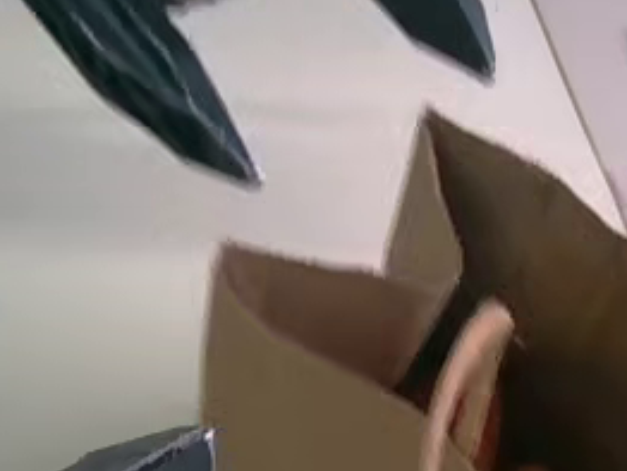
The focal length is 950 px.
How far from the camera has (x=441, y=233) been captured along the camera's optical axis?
224 millimetres

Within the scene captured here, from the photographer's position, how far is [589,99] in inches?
19.00

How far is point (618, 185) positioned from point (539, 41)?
0.108 meters

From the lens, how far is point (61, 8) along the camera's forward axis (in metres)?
0.218

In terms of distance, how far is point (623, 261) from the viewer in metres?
0.227

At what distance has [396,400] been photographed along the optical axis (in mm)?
175

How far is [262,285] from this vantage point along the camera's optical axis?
196 mm

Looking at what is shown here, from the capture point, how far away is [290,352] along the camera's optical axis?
186 mm

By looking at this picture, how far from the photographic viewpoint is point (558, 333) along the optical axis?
25.2cm

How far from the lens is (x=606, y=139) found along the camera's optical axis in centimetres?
46.1

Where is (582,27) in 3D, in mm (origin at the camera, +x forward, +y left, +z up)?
(526, -150, 115)

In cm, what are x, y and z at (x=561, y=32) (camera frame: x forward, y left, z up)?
(52.0, -13.6, 11.1)

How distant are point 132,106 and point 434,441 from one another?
0.326ft

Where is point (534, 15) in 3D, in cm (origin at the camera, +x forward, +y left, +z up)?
(52.7, -12.3, 12.1)
